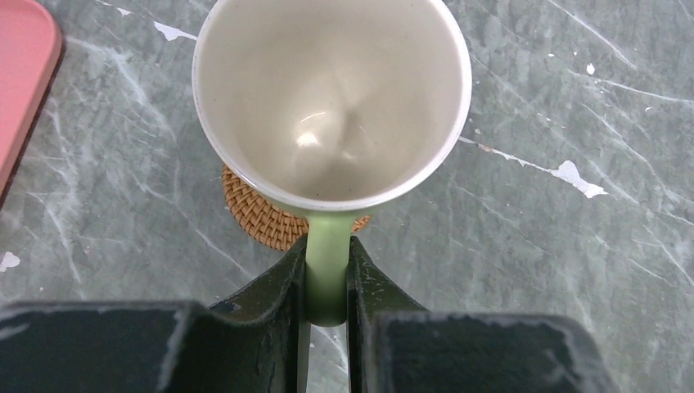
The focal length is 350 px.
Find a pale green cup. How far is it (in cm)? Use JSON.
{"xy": [333, 79], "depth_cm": 15.4}
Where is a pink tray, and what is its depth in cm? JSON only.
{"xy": [29, 32], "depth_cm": 23.9}
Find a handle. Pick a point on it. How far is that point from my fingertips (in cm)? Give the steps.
Where the fingertips would meet: pixel (331, 240), depth ≈ 14.9 cm
Handle: pixel (328, 227), depth ≈ 10.9 cm
Ahead = object depth − fingertip depth = 10.9 − 14.9 = -4.0 cm
Right of the fingertips ≈ 0.1 cm
Down from the fingertips ≈ -0.9 cm
Distance = √(ahead² + right² + down²) = √((-4.0)² + 0.1² + (-0.9)²) = 4.1 cm
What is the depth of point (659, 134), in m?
0.237
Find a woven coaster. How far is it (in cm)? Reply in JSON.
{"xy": [276, 228], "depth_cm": 21.5}
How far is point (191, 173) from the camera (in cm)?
22.5
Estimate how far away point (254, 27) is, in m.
0.120
